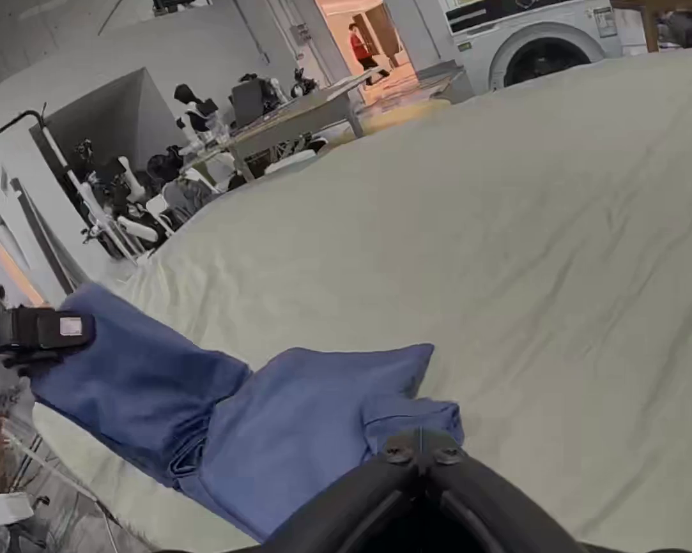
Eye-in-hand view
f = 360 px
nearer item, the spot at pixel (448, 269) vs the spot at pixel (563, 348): the spot at pixel (563, 348)
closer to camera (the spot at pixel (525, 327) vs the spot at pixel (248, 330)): the spot at pixel (525, 327)
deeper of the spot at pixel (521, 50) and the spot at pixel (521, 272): the spot at pixel (521, 50)
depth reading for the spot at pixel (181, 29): 4.387 metres
